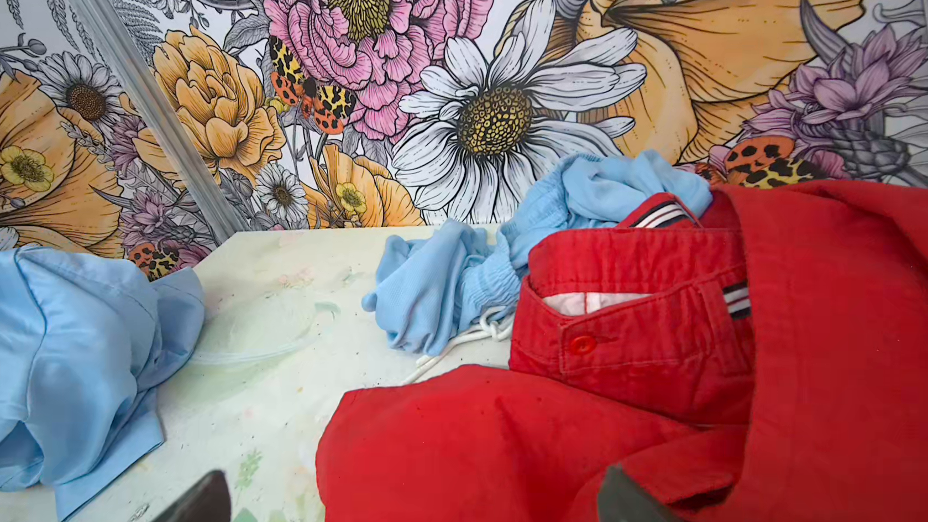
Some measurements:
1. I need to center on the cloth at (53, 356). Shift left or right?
left
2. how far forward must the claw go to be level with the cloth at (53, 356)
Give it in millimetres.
approximately 228 mm
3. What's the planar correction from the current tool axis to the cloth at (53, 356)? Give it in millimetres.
left 342 mm, then down 136 mm
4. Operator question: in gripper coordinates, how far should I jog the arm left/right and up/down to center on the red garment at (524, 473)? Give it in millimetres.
right 64 mm, then down 97 mm
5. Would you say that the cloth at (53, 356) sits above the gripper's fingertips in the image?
yes
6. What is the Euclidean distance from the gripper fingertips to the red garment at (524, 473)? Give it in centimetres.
approximately 14.0 cm
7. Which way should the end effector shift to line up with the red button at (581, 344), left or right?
right
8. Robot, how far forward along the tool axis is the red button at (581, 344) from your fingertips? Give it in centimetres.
approximately 12.4 cm
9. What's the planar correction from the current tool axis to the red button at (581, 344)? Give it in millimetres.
right 106 mm, then down 51 mm
